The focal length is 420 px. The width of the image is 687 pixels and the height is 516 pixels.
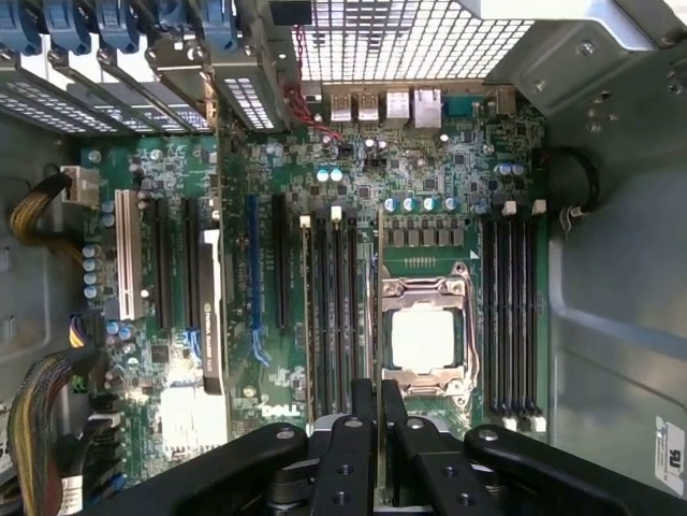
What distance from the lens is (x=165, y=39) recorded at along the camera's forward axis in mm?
178

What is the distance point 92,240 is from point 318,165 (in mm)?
164

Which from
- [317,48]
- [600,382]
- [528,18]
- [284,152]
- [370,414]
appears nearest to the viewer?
[370,414]

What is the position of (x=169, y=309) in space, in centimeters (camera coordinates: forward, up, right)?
(28.7, -3.1, -11.9)

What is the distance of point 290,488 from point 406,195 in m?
0.229

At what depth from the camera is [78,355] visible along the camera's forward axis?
0.753ft

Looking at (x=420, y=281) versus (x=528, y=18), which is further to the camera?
(x=420, y=281)

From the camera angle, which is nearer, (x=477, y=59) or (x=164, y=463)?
(x=477, y=59)

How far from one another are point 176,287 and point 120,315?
0.128 feet

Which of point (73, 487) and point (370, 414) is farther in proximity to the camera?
point (73, 487)

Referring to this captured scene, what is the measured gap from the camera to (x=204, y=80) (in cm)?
19.6

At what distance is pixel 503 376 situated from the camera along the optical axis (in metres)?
0.297

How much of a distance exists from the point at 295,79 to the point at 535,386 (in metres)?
0.260

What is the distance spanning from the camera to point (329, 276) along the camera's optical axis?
11.46 inches

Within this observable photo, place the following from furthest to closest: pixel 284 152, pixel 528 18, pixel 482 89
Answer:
1. pixel 284 152
2. pixel 482 89
3. pixel 528 18

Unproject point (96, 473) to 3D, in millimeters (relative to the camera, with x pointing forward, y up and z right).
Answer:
(276, -139, -163)

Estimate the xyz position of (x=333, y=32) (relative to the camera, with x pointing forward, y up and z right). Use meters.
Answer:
(0.190, 0.104, -0.004)

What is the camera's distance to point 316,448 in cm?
10.3

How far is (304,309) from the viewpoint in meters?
0.295

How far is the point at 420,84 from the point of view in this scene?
257mm

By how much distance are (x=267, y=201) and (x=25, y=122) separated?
0.149m

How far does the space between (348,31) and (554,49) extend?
95 millimetres

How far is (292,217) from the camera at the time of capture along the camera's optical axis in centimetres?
29.3
